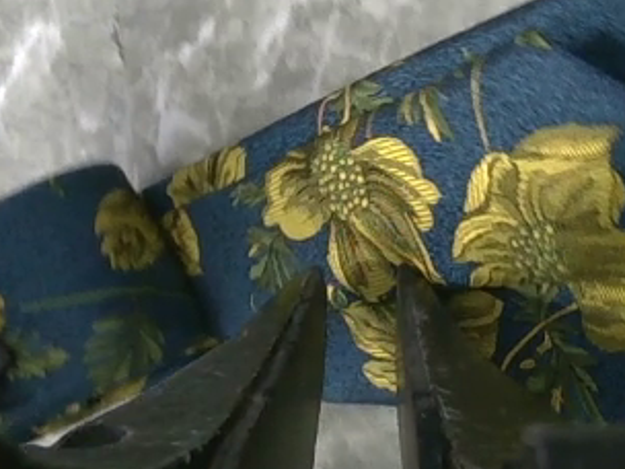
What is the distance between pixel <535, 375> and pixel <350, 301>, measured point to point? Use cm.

4.2 centimeters

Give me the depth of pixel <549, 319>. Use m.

0.121 meters

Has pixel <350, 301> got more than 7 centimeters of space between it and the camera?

yes

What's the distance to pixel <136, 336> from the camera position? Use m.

0.189 meters

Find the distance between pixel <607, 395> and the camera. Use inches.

4.7 inches

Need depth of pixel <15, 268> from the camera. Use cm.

18.5 centimeters

